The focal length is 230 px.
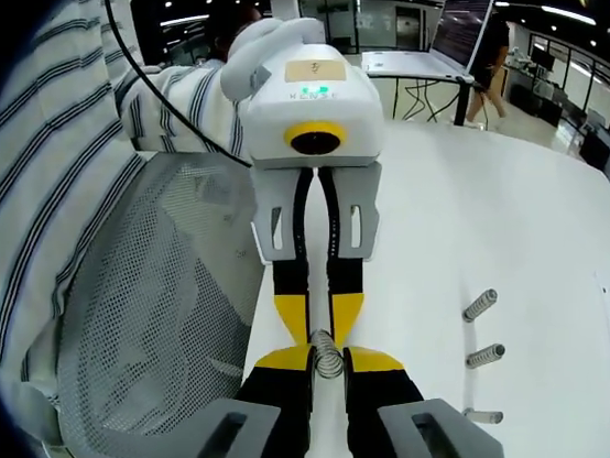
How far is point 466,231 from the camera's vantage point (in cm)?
26.7

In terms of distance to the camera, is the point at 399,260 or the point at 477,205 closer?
the point at 399,260

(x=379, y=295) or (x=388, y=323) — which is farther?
(x=379, y=295)

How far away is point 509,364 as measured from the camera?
144 mm

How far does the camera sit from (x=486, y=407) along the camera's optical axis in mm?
125

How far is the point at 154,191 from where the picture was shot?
8.88 inches

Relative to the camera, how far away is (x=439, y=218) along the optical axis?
11.43 inches

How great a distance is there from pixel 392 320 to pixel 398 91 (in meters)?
0.877

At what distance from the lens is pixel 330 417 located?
16.3 cm

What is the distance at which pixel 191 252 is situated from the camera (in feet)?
0.823

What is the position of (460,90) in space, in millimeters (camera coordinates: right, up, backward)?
(459, 440, -503)

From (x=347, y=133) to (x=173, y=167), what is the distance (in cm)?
24.2

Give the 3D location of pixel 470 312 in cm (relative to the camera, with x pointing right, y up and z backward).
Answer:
(16.9, -8.3, -18.4)

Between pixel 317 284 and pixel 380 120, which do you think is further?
pixel 317 284

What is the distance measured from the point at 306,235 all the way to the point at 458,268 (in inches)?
7.95

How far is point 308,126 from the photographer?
3.42 inches

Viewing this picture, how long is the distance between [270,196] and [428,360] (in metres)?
0.209

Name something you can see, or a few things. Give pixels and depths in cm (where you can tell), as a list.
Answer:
- bare pin (480, 416): 10.3 cm
- spring (327, 352)
- laptop (461, 28)
